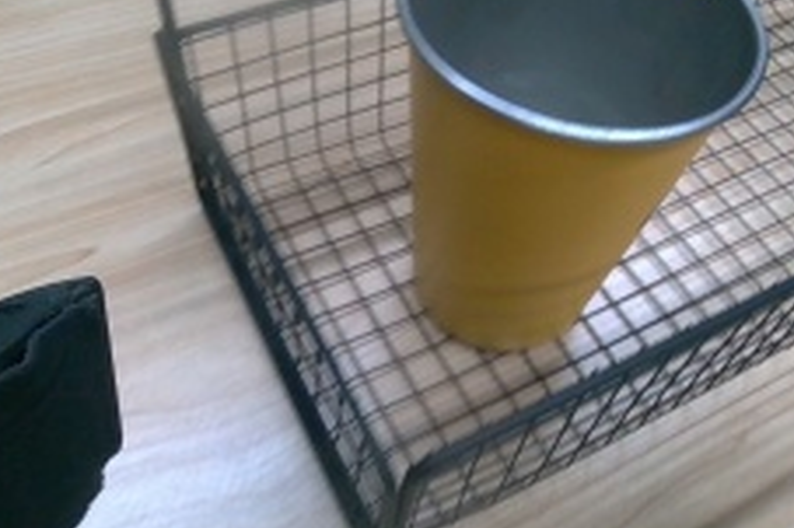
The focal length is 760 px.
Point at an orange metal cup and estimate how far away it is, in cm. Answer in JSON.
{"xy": [557, 131], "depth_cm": 15.0}
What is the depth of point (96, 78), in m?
0.310
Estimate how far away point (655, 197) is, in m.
0.179
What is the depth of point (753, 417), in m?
0.242
